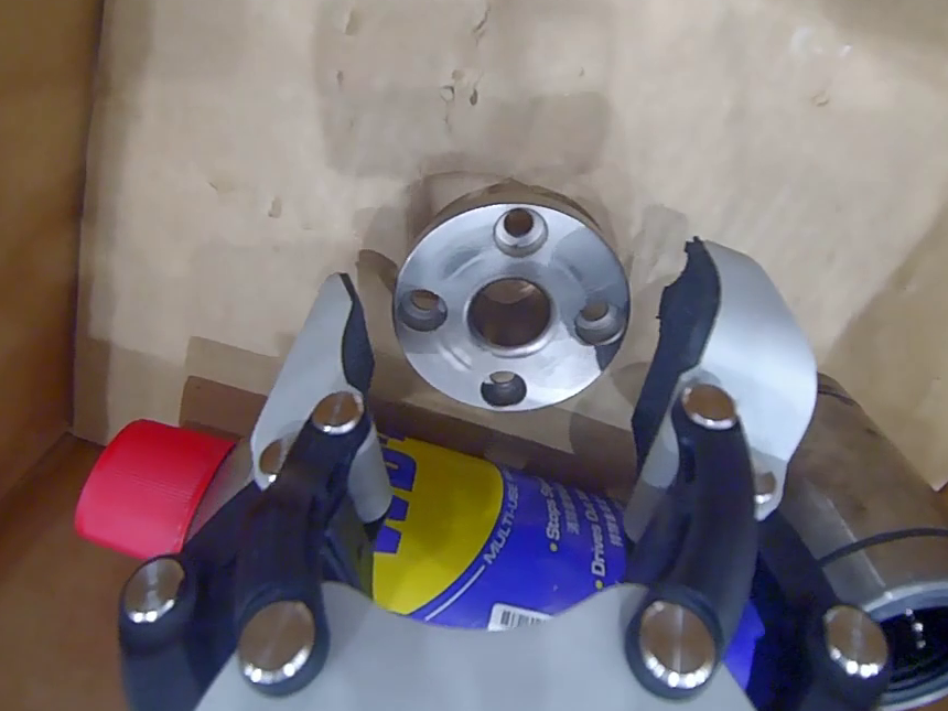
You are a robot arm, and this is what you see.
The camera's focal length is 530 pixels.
Dragging a cursor across the photo from the left edge to the right edge, which would it pass first, the metal cylinder at <900, 559> or the red cap at <148, 484>?
the red cap
If you counted objects on each side of the photo's vertical midline, which side's count, left or right, would leave out the red cap at <148, 484>?
right
To list the round metal flange at <509, 315> after the metal cylinder at <900, 559> when naming things across the image from one edge to the other, which edge, right or left, do you begin at?
right
